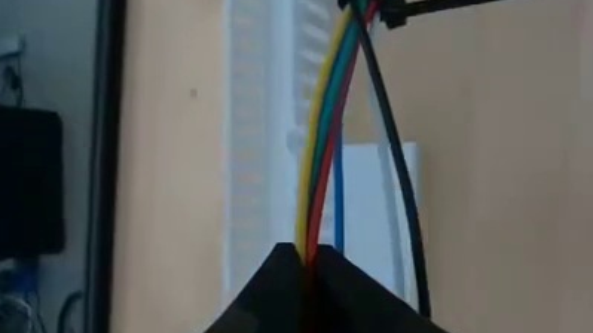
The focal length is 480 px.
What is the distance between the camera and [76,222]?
1936 millimetres

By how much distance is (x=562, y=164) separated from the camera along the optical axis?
8.98 inches

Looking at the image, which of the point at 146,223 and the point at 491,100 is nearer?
the point at 491,100

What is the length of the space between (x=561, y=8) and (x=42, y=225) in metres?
2.096

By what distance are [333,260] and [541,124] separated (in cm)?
18.0

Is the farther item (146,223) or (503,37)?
(146,223)

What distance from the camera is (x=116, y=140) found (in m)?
0.422

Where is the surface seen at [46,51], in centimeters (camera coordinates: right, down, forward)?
(-113.0, -52.1, 210.8)

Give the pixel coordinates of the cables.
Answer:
[329,104]

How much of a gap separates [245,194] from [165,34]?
16.2cm

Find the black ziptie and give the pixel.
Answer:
[396, 11]

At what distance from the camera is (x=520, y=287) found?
0.235 m

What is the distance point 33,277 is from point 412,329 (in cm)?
243.1

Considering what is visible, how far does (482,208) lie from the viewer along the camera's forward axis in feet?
0.809

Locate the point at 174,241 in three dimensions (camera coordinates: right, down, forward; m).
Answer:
(-0.098, 0.060, 0.377)

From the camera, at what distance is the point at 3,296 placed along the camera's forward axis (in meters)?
2.204

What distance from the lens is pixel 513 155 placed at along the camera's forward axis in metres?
0.240

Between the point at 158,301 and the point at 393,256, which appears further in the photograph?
the point at 158,301

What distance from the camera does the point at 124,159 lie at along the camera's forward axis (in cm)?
41.9
